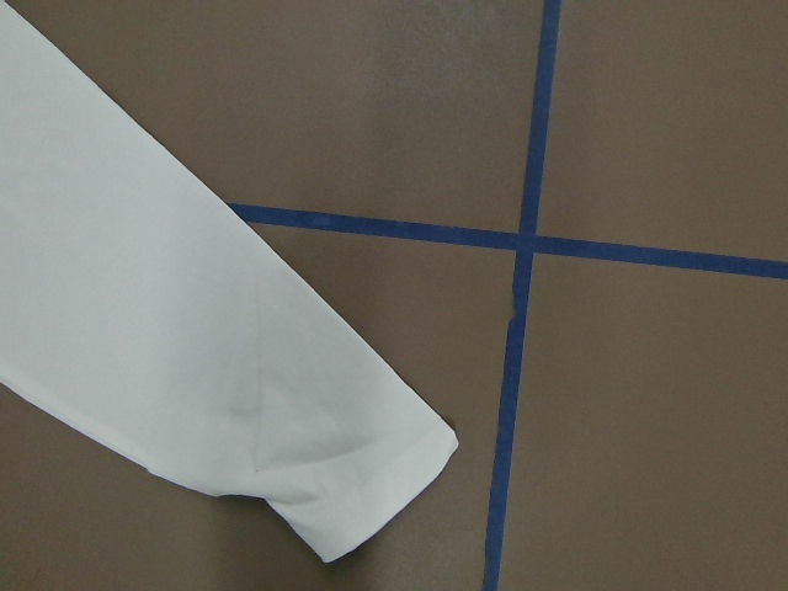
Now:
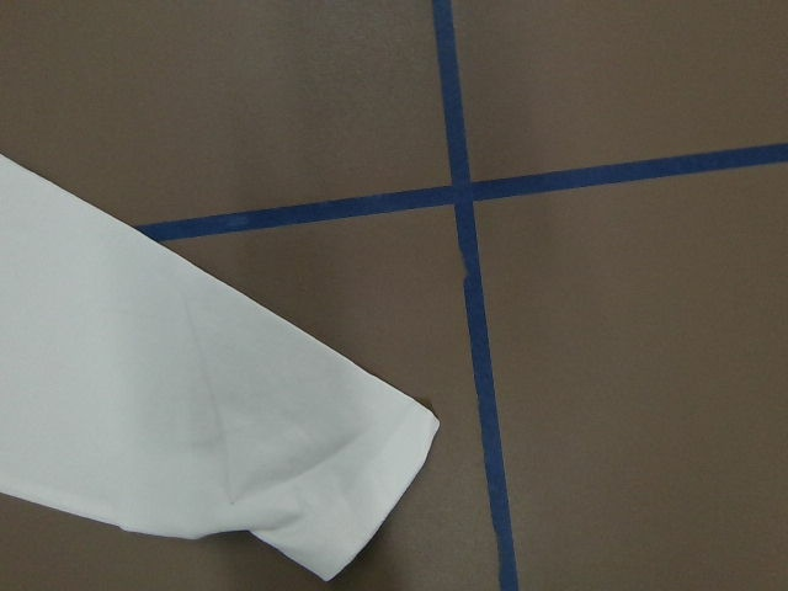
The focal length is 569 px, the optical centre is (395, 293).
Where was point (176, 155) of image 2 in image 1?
[280, 150]
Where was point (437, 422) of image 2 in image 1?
[457, 443]
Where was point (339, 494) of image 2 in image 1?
[354, 486]
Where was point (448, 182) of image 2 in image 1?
[515, 230]
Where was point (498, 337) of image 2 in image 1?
[528, 379]
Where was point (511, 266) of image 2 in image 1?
[554, 318]
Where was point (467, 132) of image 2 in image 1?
[542, 190]
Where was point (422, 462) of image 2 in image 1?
[435, 476]
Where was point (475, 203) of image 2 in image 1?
[536, 255]
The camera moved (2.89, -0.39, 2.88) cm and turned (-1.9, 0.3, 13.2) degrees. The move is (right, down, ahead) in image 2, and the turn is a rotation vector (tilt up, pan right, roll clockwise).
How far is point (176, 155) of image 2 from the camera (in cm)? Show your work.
Same point in image 1: (280, 150)
Lens distortion: small
With the camera's turn undone = (280, 150) rotated by (1.9, -0.3, -13.2) degrees = (244, 161)
Parallax in x = 244 - 176 = 68 px
Pixels from centre = 244 - 395 = -151 px
Depth = (focal length * move right - pixels from centre * move ahead) / parallax = (569 * 2.89 - (-151) * 2.88) / 68 = (1644.41 - (-434.88)) / 68 = 2079.29 / 68 = 30.6 cm
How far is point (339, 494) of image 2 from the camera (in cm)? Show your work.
Same point in image 1: (354, 486)
Lens distortion: small
With the camera's turn undone = (354, 486) rotated by (1.9, -0.3, -13.2) degrees = (394, 470)
Parallax in x = 394 - 339 = 55 px
Pixels from centre = 394 - 395 = -1 px
Depth = (focal length * move right - pixels from centre * move ahead) / parallax = (569 * 2.89 - (-1) * 2.88) / 55 = (1644.41 - (-2.88)) / 55 = 1647.29 / 55 = 30.0 cm
